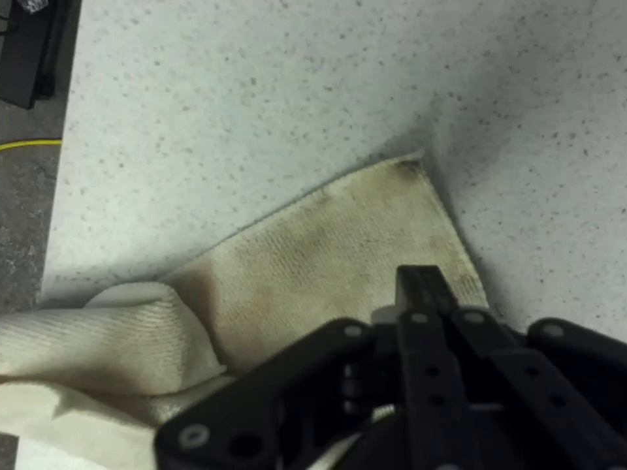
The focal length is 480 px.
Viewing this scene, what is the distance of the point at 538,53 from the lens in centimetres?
19.4

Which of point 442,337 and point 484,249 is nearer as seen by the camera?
point 442,337

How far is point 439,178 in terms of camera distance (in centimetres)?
21.0

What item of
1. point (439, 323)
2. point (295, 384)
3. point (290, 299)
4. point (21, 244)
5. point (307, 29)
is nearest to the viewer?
point (295, 384)

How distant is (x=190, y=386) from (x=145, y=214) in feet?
0.26

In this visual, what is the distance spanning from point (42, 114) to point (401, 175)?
3.335 ft

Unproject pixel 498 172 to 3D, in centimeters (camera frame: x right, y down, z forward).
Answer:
(8.2, -2.8, 21.1)

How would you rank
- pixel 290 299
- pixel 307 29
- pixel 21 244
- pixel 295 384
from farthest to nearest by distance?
pixel 21 244, pixel 290 299, pixel 307 29, pixel 295 384

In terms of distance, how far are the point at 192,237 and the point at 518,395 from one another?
0.16 metres

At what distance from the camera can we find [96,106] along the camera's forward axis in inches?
7.56

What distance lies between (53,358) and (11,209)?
1.03m

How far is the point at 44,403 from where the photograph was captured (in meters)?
0.19

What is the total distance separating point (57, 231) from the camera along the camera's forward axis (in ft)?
0.69

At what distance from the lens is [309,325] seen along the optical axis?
0.23 metres

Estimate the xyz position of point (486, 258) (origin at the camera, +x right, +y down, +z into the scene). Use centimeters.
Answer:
(8.3, 1.1, 22.6)

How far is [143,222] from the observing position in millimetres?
208

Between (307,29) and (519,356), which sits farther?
(307,29)

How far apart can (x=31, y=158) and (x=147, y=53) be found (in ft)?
3.28

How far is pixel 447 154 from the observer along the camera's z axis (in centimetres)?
20.6

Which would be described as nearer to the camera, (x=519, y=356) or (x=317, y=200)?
(x=519, y=356)

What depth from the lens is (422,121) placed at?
0.658 feet

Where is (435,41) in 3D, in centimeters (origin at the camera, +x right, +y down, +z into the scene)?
(4.9, -7.7, 19.0)

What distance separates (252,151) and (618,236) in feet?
0.58
